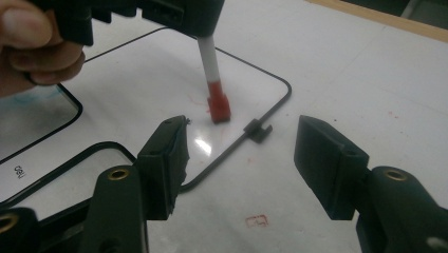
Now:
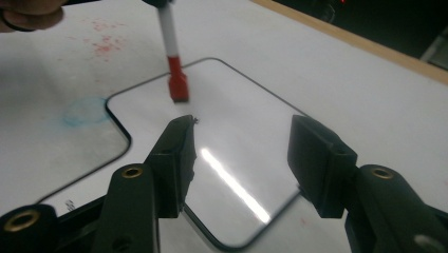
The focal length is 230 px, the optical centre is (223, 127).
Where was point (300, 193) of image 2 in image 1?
[245, 134]
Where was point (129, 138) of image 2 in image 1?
[80, 106]
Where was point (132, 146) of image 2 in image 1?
[82, 111]
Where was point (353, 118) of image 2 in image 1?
[305, 65]
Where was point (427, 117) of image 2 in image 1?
[378, 56]
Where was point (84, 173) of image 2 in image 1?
[34, 142]
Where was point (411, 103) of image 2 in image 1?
[364, 46]
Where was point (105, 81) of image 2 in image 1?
hidden
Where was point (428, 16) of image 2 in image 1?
out of view
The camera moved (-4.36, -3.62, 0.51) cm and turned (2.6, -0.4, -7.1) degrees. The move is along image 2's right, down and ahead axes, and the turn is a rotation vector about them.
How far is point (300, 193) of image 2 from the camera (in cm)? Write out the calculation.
Match in image 1: (245, 134)
Lens distortion: small
Corrected for the turn = (245, 134) rotated by (-2.6, 0.4, 7.1) degrees = (245, 147)
Shift in x = 245 − 300 = -55 px
Pixels from centre = 245 − 223 = 22 px
Depth = (focal length × move right − pixels from centre × move ahead) / shift = (230 × (-4.36) − 22 × 0.51) / (-55) = (-1002.8 − 11.22) / (-55) = -1014.02 / (-55) = 18.4 cm
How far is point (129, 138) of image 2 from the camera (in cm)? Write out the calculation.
Match in image 1: (80, 106)
Lens distortion: small
Corrected for the turn = (80, 106) rotated by (-2.6, 0.4, 7.1) degrees = (86, 99)
Shift in x = 86 − 129 = -43 px
Pixels from centre = 86 − 223 = -137 px
Depth = (focal length × move right − pixels from centre × move ahead) / shift = (230 × (-4.36) − (-137) × 0.51) / (-43) = (-1002.8 − (-69.87)) / (-43) = -932.93 / (-43) = 21.7 cm
